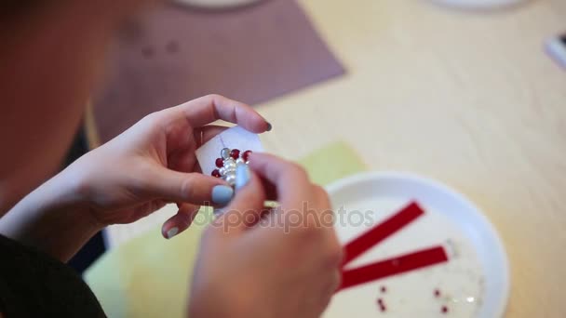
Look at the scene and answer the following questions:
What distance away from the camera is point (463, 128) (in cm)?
68

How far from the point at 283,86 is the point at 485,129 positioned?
305 millimetres

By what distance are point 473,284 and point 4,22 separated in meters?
0.49

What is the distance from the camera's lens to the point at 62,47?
0.99 ft

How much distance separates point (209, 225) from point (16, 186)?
0.19 metres

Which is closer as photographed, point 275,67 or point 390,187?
point 390,187

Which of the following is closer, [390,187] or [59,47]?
[59,47]

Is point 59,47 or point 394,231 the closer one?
point 59,47

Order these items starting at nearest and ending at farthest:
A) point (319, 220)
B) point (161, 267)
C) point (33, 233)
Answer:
point (319, 220) < point (33, 233) < point (161, 267)

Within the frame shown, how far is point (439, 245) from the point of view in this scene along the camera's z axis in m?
0.56

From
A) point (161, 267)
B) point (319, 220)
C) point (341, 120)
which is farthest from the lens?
point (341, 120)

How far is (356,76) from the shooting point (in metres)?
0.76

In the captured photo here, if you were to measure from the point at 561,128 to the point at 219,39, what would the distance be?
0.56 meters

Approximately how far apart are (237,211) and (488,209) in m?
0.37

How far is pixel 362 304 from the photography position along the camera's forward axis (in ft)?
1.73

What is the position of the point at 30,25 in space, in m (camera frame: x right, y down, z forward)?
(-0.14, -0.08, 0.27)

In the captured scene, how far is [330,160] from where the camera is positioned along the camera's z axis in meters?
0.67

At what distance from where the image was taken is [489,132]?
0.67 metres

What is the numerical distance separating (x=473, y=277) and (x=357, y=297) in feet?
0.43

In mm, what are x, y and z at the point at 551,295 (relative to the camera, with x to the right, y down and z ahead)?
(286, 145, 510)

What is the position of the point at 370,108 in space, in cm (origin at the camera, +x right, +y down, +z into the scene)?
(13, -8, 72)

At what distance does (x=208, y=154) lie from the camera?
468 millimetres

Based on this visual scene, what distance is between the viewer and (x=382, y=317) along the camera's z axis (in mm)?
514
